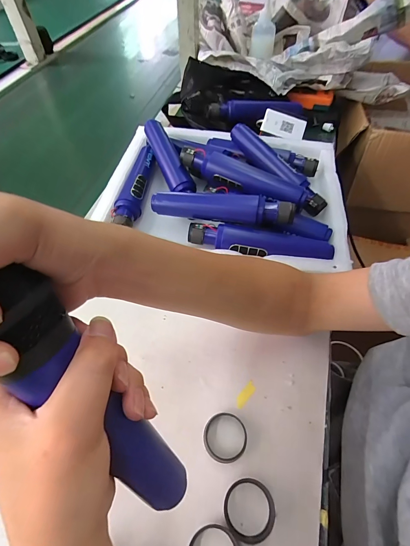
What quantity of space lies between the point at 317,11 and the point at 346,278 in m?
1.20

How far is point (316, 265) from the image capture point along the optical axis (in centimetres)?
36.1

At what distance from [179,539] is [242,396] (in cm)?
13.0

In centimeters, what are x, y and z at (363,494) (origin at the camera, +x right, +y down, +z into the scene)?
(18.2, 25.4, 32.7)

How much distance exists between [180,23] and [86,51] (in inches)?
15.21

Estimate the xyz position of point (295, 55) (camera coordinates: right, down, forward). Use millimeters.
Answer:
(210, -506, 662)

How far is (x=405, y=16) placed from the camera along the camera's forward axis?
57.9cm

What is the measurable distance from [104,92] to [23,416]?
43.18 inches

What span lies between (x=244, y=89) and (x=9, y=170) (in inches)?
32.26

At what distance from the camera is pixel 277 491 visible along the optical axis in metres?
0.26

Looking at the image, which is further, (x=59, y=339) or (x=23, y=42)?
(x=23, y=42)

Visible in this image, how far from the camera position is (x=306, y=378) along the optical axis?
325 mm

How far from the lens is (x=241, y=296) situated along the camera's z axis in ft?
0.82

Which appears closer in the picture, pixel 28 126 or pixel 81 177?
pixel 28 126

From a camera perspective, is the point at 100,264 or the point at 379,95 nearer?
the point at 100,264

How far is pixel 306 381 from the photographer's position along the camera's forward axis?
0.32m

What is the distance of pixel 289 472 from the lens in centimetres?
27.0

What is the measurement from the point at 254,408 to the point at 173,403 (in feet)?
0.28

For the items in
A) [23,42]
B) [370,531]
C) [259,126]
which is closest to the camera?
[370,531]

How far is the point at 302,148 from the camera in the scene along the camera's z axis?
1.650 feet

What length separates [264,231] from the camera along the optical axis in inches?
15.02

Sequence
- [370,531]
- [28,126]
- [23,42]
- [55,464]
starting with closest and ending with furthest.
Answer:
[55,464] < [370,531] < [23,42] < [28,126]

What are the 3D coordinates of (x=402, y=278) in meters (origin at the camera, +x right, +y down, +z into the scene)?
(0.173, 0.005, 0.250)
